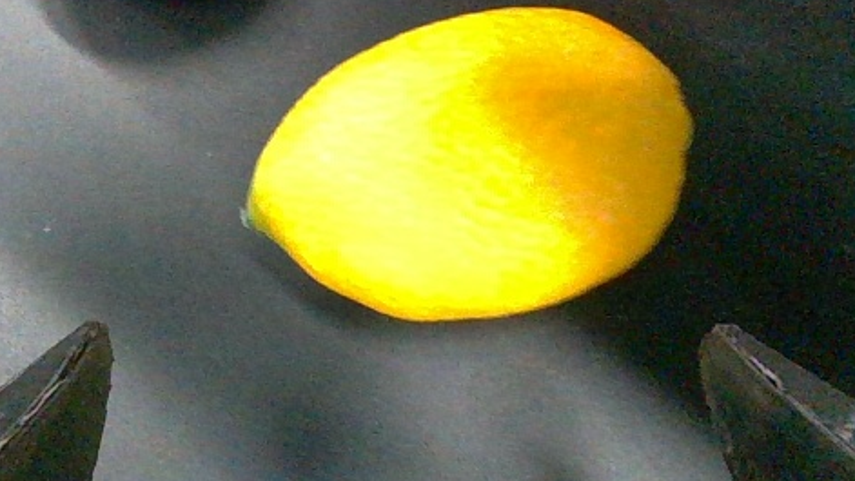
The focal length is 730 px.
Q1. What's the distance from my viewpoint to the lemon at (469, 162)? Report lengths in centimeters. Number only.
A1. 12.0

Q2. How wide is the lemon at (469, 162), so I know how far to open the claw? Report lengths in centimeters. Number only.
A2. 5.4

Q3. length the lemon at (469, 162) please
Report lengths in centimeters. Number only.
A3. 8.6

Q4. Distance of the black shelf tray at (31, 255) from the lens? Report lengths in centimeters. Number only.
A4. 18.8

